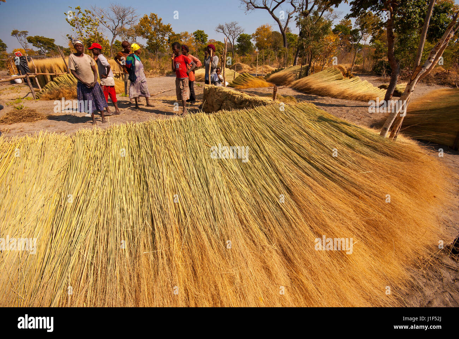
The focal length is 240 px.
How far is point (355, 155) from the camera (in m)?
2.62
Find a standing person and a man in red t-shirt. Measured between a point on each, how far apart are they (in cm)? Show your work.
Standing person: at (87, 82), depth ≈ 437.9 cm
Man in red t-shirt: at (182, 74), depth ≈ 495.4 cm
Offset across the image ≈ 168.6 cm
Depth offset = 495.4 - 437.9 = 57.5 cm
Straight-line distance = √(offset across the image² + depth offset²) = √(168.6² + 57.5²) = 178.1 cm
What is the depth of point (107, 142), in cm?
230.4
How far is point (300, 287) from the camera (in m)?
2.02
